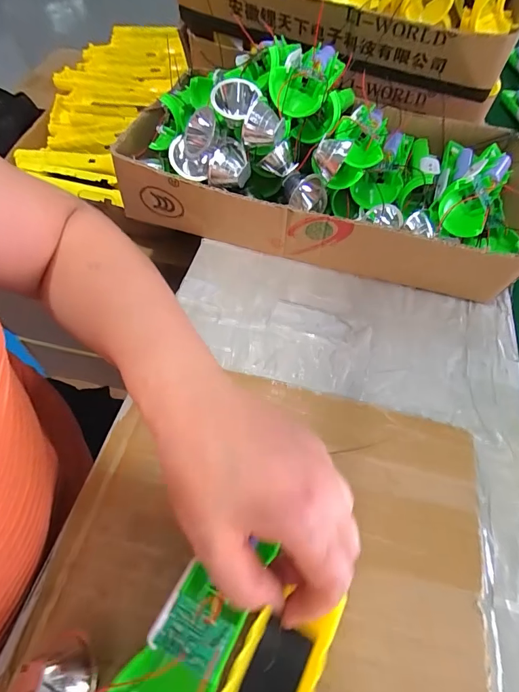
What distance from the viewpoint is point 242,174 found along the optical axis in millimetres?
351

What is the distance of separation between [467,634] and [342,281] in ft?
0.979

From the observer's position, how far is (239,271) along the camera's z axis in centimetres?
39.9

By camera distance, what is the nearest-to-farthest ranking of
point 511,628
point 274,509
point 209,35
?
point 274,509 < point 511,628 < point 209,35

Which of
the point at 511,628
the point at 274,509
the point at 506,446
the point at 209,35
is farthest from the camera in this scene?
the point at 209,35

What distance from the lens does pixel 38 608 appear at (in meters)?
0.245

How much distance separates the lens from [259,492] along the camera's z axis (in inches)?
6.98

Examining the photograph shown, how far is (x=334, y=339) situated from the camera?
1.186 ft

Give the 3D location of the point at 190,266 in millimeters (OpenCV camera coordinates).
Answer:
(-71, -83, 405)

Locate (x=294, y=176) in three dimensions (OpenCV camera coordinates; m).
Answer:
(0.033, -0.160, 0.359)

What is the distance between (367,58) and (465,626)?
1.846ft

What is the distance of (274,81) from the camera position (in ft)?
1.075

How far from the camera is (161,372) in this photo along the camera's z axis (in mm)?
220

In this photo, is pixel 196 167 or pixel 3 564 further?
pixel 196 167

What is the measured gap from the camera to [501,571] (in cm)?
26.8

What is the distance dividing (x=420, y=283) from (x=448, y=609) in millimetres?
276

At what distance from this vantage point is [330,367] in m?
0.347

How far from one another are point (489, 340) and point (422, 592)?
23.7 centimetres

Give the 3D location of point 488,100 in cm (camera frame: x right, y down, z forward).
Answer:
(28.8, -30.9, 46.4)

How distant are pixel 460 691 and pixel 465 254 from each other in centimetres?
31.0

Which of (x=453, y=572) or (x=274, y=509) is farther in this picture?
(x=453, y=572)

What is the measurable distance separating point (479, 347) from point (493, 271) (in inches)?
2.88

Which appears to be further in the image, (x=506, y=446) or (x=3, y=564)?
(x=506, y=446)
